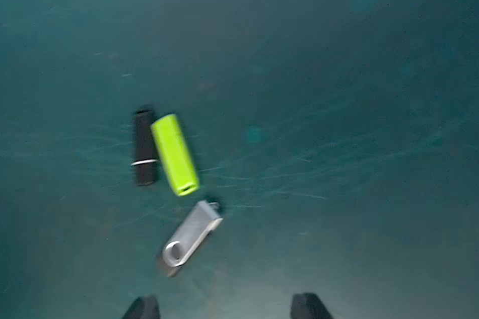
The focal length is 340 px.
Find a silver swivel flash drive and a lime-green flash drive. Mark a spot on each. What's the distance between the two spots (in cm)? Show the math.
Silver swivel flash drive: at (190, 240), depth ≈ 25.3 cm
Lime-green flash drive: at (175, 155), depth ≈ 26.5 cm
Gap across the image ≈ 6.0 cm
Depth gap = 26.5 − 25.3 = 1.2 cm
Straight-line distance = √(gap across the image² + depth gap²) = √(6.0² + 1.2²) = 6.1 cm
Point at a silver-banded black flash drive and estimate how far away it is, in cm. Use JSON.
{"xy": [144, 147], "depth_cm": 27.7}
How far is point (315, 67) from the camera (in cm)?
25.0
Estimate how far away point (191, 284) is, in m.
0.249
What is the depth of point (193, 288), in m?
0.248
